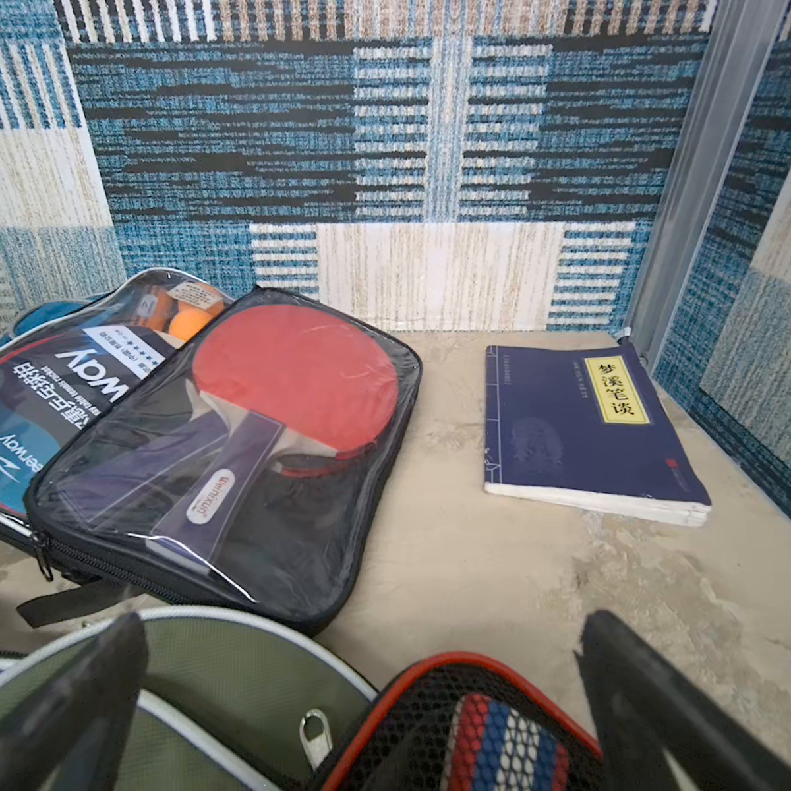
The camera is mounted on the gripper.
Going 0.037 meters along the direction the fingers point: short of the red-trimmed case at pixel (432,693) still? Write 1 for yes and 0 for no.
0
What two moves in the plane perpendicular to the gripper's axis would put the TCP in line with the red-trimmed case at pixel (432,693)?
right 0.020 meters, down 0.051 meters
